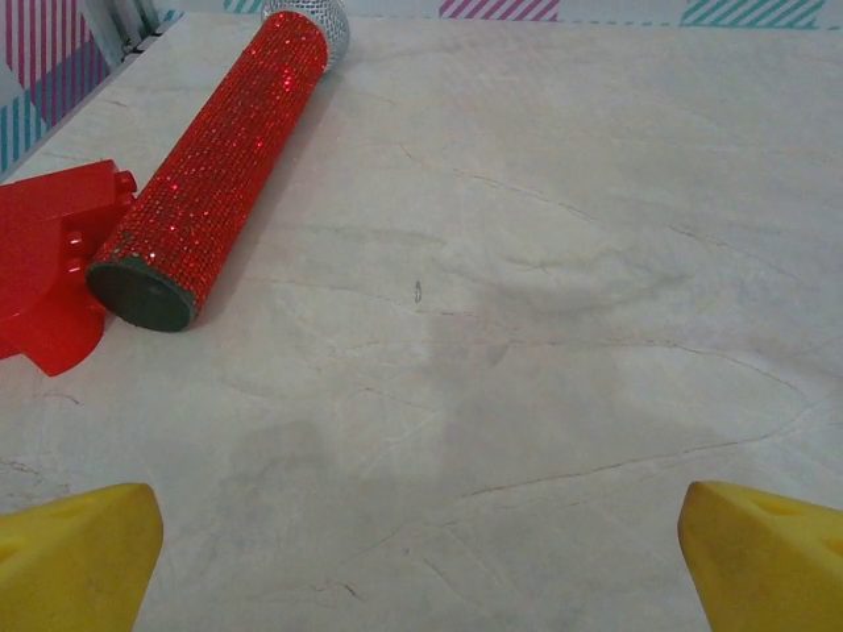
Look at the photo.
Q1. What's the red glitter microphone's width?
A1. 4 centimetres

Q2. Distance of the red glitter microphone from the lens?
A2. 20 centimetres

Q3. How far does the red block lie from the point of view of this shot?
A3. 18 centimetres

